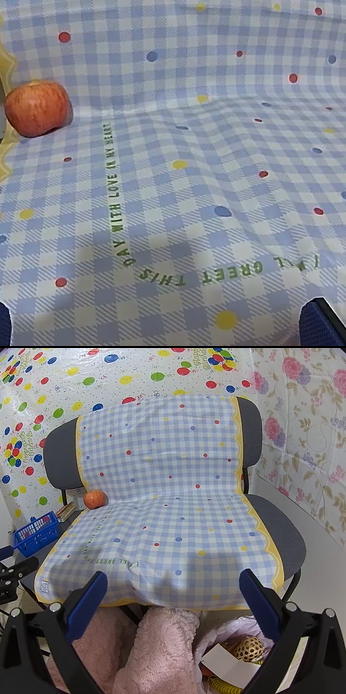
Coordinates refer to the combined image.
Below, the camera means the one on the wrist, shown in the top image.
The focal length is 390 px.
Q: Which is the closer of the two, the apple at pixel [37, 109] or the checked cloth at pixel [212, 180]?
A: checked cloth
Q: Let me know the depth of the point at [71, 274]. Measure in millimeters. Leave out the unit.
A: 281
Q: Estimate the camera's range to the point at [267, 313]. Measure in millimeters. Leave out the unit.
A: 251
Q: Determine the distance from the checked cloth at pixel [212, 180] to the apple at pixel [37, 109]. Measure in millimeters. Leave out the unit.
A: 226
Q: I want to know how far the point at [27, 155] is from the camera. Measure in millimeters. Leave out the unit.
A: 424
Q: Farther one, the point at [192, 246] or the point at [236, 112]?
A: point at [236, 112]
